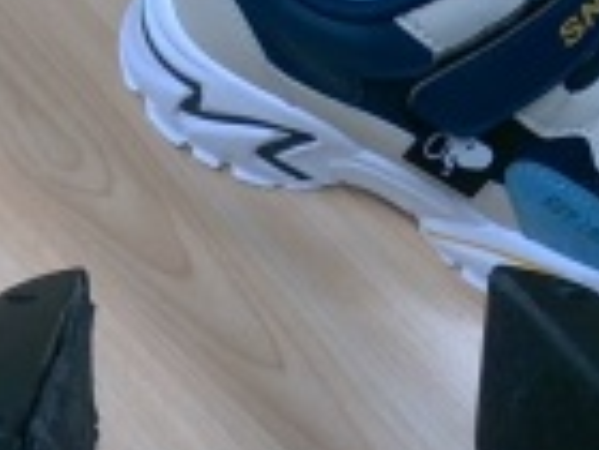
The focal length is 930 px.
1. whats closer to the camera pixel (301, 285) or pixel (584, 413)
pixel (584, 413)
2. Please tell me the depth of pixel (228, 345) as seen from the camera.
26.4 cm
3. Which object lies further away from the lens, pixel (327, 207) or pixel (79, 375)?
pixel (327, 207)
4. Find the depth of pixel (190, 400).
25.6 cm
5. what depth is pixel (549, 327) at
8.8 cm
